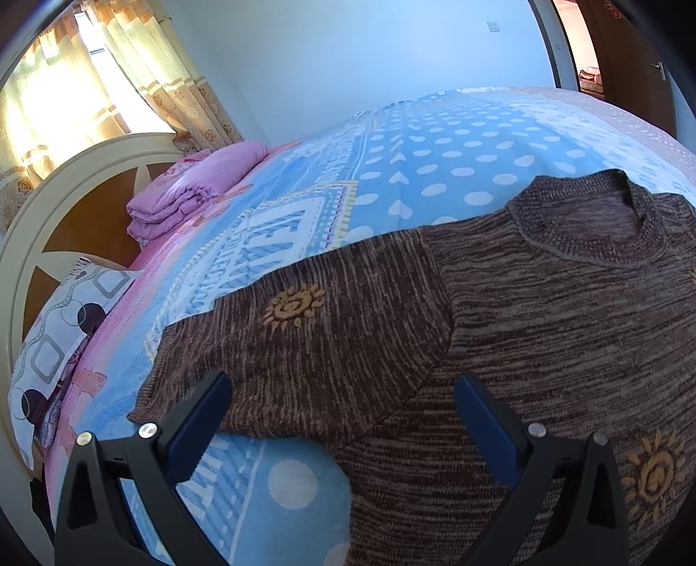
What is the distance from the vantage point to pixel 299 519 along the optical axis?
100 mm

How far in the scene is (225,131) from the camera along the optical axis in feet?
4.319

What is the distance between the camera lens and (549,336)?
4.52 inches

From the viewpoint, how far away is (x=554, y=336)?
0.370 feet

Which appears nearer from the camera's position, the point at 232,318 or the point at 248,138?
the point at 232,318

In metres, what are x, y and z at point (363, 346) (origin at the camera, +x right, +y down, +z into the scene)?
(0.015, 0.031, 0.163)

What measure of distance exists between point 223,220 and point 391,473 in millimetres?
538

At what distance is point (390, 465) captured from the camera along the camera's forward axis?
10.6 cm

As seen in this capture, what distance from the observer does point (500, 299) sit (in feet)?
0.478

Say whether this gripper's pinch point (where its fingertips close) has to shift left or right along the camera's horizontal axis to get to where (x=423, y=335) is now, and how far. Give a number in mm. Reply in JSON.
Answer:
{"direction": "right", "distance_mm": 50}

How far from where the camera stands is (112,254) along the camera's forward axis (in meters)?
0.737

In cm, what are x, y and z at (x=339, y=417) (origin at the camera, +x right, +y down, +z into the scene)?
(0.0, 6.4, 13.2)

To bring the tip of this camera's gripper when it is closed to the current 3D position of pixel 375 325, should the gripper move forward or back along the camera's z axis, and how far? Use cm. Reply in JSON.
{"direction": "forward", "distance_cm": 4.1}

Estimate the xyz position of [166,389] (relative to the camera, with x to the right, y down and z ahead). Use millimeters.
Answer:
(-164, 87, 202)

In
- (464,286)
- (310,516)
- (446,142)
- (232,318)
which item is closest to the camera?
(310,516)

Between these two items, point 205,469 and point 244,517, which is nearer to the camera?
point 244,517

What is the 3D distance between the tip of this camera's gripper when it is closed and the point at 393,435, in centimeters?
4.5

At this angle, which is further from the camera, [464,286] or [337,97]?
[337,97]

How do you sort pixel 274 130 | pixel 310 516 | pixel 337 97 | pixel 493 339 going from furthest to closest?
pixel 274 130 → pixel 337 97 → pixel 493 339 → pixel 310 516

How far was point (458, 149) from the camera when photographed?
1.099 ft

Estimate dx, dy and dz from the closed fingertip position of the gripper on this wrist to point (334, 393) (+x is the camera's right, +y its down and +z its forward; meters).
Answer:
(-0.003, 0.021, 0.016)

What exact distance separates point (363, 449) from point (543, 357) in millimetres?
106

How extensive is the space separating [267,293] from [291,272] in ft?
0.096

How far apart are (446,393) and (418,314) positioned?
57 mm

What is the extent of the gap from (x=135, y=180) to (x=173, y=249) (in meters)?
0.702

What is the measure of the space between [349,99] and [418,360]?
2.114 m

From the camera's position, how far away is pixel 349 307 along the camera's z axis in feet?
0.629
